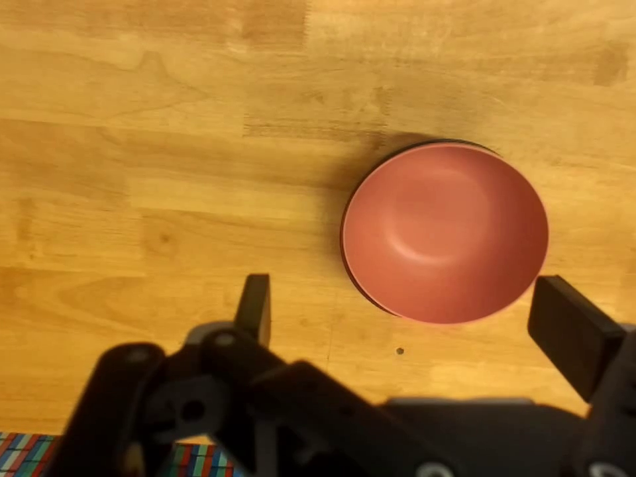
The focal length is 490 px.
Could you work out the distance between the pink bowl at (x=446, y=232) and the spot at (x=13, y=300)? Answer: The actual distance between the pink bowl at (x=446, y=232) and the spot at (x=13, y=300) is close to 47.1 cm.
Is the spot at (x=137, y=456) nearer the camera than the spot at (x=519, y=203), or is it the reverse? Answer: In the comparison between the spot at (x=137, y=456) and the spot at (x=519, y=203), the closer to the camera is the spot at (x=137, y=456).
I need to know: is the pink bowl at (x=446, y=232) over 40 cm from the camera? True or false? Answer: true
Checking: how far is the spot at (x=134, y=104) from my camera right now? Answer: The distance from the camera to the spot at (x=134, y=104) is 45.5 cm.
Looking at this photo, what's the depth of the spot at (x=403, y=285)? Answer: The camera depth at the spot at (x=403, y=285) is 50.1 cm.
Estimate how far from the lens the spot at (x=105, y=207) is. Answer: The camera is separated from the spot at (x=105, y=207) by 49.0 cm.
